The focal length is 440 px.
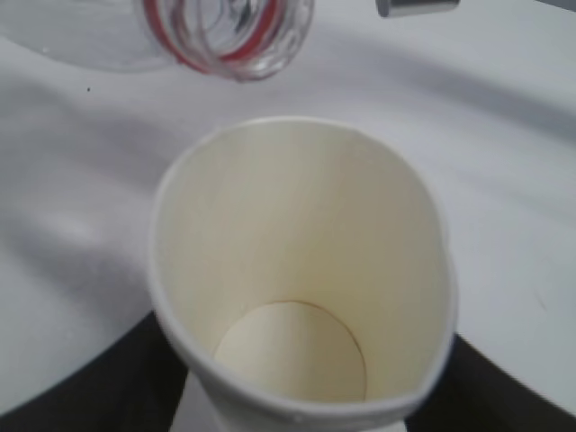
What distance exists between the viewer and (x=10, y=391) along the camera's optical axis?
184 millimetres

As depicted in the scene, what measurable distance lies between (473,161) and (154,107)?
23.5cm

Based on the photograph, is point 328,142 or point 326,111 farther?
point 326,111

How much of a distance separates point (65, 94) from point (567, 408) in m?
0.362

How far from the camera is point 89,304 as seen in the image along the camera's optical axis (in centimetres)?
21.5

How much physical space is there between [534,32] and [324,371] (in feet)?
1.580

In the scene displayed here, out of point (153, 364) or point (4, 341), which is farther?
point (4, 341)

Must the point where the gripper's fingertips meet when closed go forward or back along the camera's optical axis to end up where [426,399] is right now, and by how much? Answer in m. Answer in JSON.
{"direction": "back", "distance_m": 0.025}

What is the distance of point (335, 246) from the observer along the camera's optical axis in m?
0.147

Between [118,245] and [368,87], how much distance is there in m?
0.241

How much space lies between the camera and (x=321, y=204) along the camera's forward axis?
0.138 m

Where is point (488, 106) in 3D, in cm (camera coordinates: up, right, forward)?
(7.9, 16.7, 37.2)

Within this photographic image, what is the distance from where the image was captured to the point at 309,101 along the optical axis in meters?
0.353

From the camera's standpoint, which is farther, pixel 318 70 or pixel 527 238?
pixel 318 70

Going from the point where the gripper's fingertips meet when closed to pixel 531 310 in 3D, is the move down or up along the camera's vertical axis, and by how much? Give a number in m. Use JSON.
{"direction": "down", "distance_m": 0.026}

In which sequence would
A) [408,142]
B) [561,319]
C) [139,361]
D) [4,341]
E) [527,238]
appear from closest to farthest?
[139,361], [4,341], [561,319], [527,238], [408,142]

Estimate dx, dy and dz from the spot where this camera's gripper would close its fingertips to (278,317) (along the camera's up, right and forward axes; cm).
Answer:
(-1.3, -0.6, 5.2)

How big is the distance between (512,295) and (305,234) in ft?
0.506

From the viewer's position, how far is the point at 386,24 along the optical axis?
462 millimetres

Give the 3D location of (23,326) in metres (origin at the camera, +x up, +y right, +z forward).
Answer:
(-0.057, -0.121, 0.205)

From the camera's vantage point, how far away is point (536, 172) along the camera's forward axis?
12.51 inches

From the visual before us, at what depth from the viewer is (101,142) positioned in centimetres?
29.6

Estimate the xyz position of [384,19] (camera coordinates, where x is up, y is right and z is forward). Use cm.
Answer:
(19.2, 10.2, 47.0)

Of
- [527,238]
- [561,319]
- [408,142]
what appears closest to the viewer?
[561,319]

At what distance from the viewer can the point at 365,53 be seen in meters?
0.415

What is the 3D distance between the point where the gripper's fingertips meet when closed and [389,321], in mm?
30

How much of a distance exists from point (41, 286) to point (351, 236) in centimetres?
16.5
